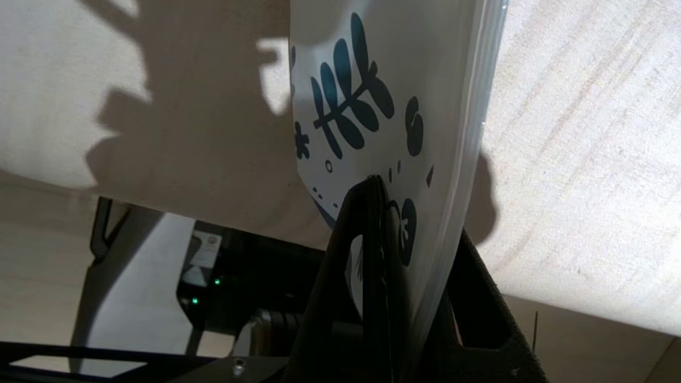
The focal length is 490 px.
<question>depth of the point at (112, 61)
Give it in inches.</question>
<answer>5.6 in</answer>
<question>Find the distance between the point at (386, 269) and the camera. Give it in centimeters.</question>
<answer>9.8 cm</answer>
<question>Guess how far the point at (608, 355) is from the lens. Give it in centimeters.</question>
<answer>132.3 cm</answer>
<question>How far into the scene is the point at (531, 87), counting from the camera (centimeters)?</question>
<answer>16.5 cm</answer>
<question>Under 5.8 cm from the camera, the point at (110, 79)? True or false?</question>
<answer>False</answer>
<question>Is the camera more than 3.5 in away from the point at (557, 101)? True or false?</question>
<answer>True</answer>
